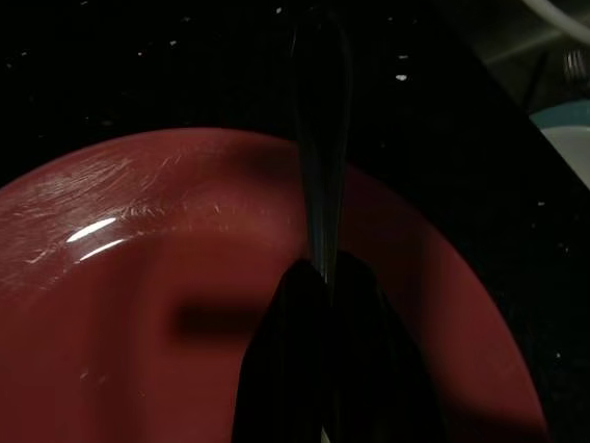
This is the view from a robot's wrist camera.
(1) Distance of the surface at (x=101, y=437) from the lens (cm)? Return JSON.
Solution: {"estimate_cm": 13.4}
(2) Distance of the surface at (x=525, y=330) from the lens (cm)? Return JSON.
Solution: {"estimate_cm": 15.0}
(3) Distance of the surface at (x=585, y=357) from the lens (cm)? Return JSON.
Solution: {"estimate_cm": 14.6}
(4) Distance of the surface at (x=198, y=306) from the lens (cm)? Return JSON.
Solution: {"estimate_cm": 14.8}
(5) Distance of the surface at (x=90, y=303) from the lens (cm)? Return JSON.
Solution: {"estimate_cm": 15.0}
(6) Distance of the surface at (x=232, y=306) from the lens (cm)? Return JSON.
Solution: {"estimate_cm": 14.7}
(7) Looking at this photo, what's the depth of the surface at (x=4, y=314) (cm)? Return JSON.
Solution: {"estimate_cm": 14.8}
